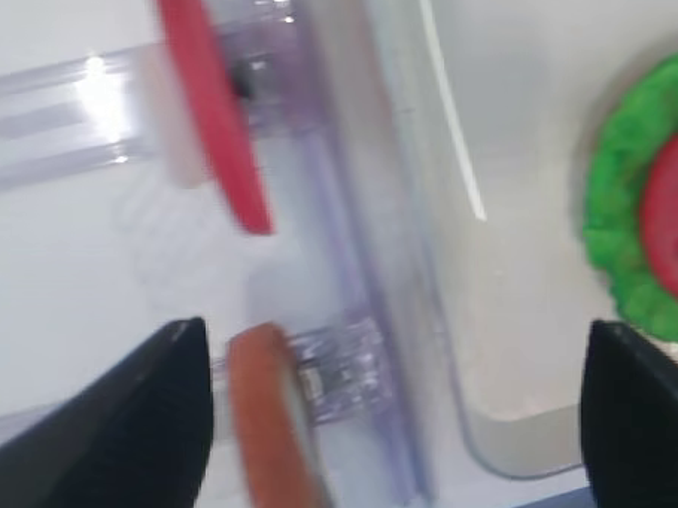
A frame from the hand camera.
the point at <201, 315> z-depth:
269 millimetres
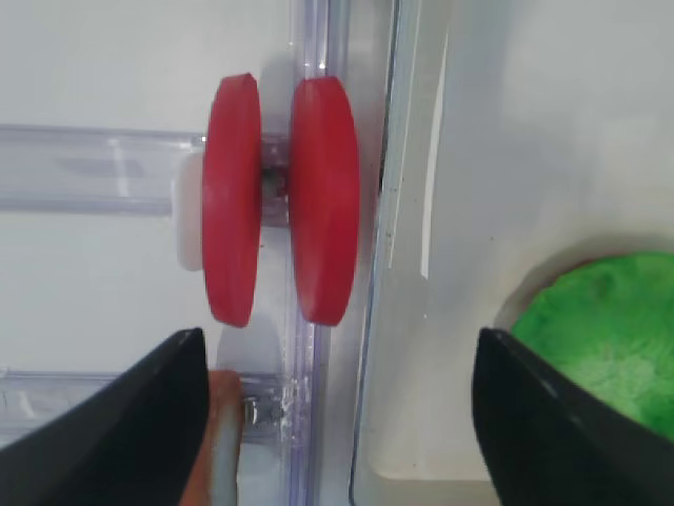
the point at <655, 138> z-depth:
214 millimetres
